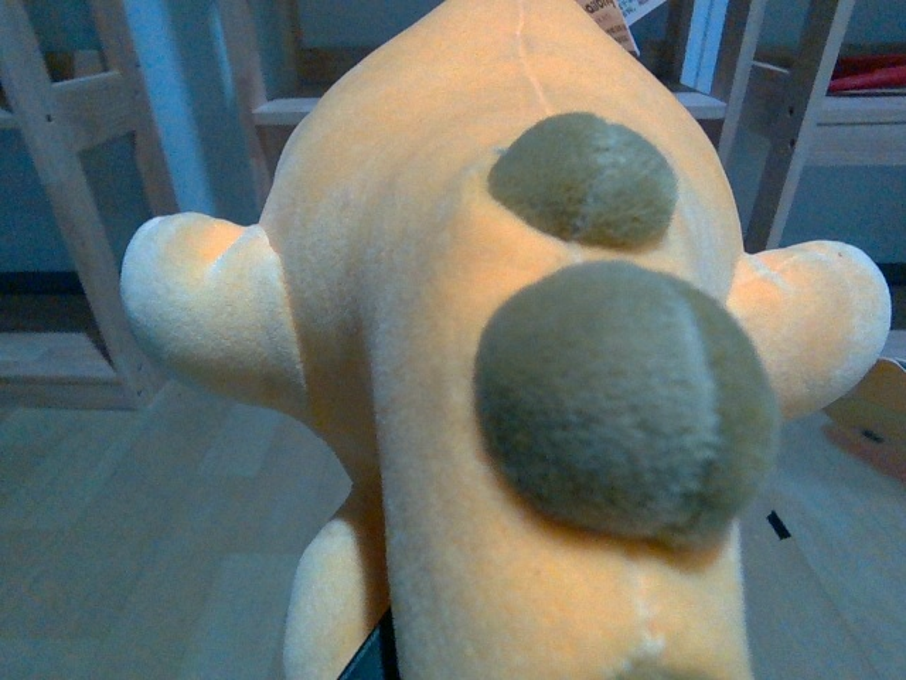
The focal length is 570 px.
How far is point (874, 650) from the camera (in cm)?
61.0
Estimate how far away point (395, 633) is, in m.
0.064
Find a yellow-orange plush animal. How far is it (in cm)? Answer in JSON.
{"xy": [426, 369], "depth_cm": 5.9}
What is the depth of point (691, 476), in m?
0.042
